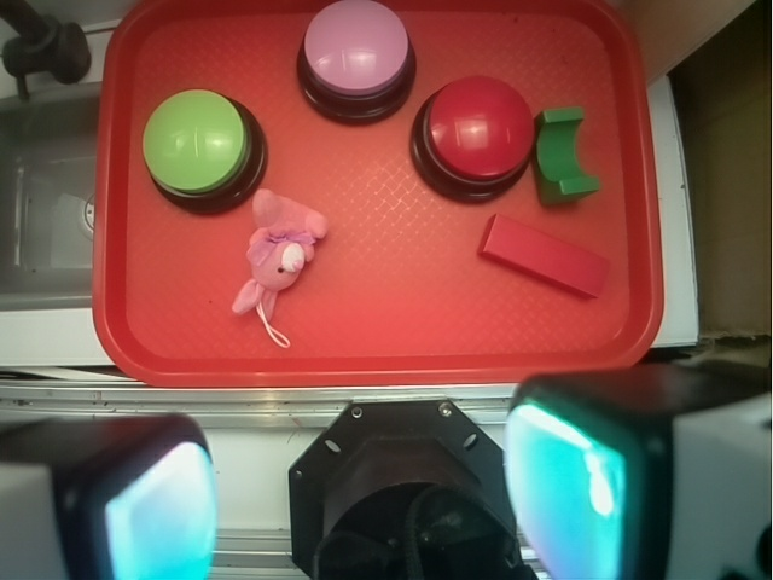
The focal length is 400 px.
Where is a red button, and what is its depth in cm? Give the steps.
Location: (481, 123)
Edge pixels: (429, 128), (533, 128)
Size in pixels = 533 − 429 = 104 px
True size ≈ 7.0 cm
Depth = focal length × true size / size in pixels = 400 × 7.0 / 104 = 26.9 cm
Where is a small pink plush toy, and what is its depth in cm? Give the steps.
Location: (285, 236)
Edge pixels: (257, 313), (294, 202)
Size in pixels = √((294 − 257)² + (313 − 202)²) = 117 px
True size ≈ 7.8 cm
Depth = focal length × true size / size in pixels = 400 × 7.8 / 117 = 26.7 cm
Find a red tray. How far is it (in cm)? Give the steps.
Location: (395, 305)
Edge pixels: (98, 193), (655, 193)
Size in pixels = 655 − 98 = 557 px
True size ≈ 40.7 cm
Depth = focal length × true size / size in pixels = 400 × 40.7 / 557 = 29.2 cm
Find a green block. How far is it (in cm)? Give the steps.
Location: (562, 180)
Edge pixels: (553, 108), (572, 201)
Size in pixels = √((572 − 553)² + (201 − 108)²) = 95 px
True size ≈ 6.5 cm
Depth = focal length × true size / size in pixels = 400 × 6.5 / 95 = 27.4 cm
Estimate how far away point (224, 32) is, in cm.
29.5
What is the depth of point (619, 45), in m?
0.294
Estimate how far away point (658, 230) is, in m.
0.285
